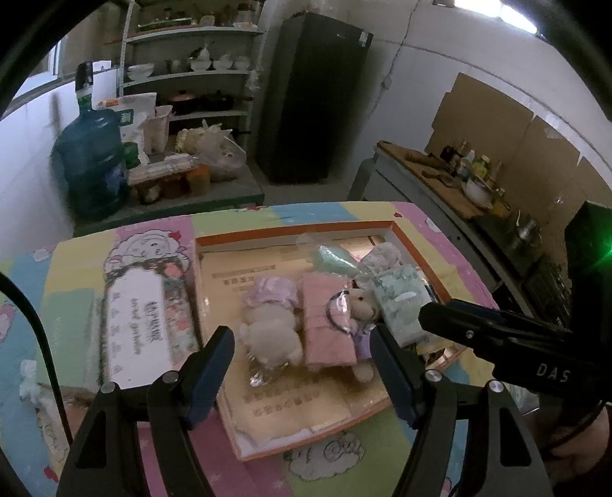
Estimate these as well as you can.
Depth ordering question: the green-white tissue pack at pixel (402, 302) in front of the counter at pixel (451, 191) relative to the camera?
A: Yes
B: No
A: Yes
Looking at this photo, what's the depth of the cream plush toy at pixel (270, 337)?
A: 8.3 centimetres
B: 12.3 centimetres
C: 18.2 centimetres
C: 18.2 centimetres
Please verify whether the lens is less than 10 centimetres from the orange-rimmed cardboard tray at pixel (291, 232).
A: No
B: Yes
A: No
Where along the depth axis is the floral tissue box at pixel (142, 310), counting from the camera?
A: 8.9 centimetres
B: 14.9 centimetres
B: 14.9 centimetres
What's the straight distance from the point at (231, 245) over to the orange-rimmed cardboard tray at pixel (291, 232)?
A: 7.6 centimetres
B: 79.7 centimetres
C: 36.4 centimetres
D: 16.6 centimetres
A: 7.6 centimetres
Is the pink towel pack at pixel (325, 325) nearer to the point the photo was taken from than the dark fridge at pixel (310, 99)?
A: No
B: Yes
B: Yes
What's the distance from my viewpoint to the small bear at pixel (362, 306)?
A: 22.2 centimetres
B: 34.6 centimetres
A: 22.2 centimetres
